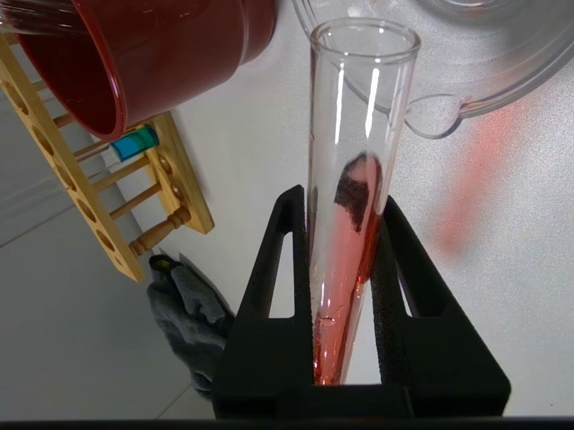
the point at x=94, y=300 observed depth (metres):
0.558
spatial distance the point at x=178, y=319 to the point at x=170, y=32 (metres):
0.420
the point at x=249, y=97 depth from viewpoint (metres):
0.232
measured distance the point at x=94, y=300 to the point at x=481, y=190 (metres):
0.549
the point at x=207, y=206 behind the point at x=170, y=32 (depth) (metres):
0.221
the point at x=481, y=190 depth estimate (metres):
0.162
